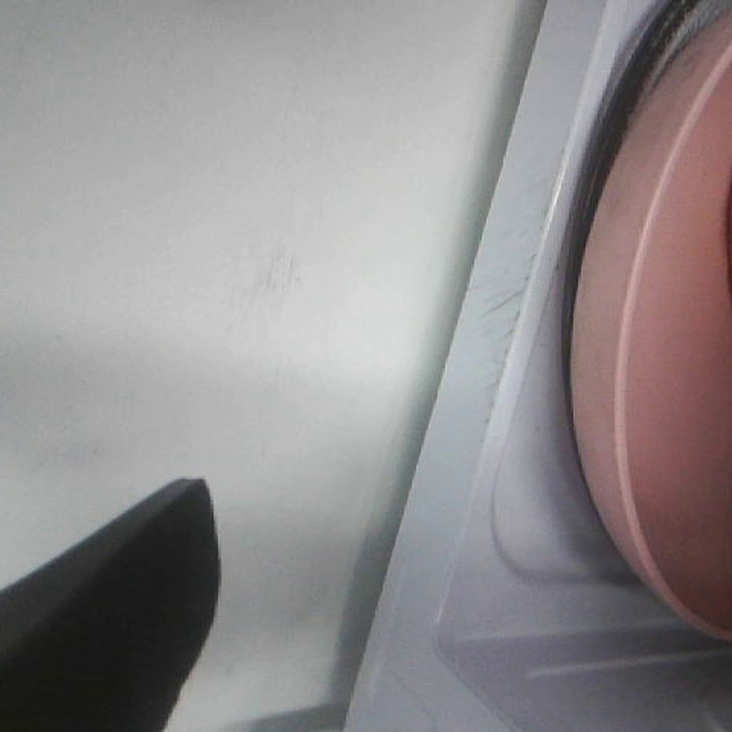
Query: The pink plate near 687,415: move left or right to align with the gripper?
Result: left
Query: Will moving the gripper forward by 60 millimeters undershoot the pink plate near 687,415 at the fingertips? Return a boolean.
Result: true
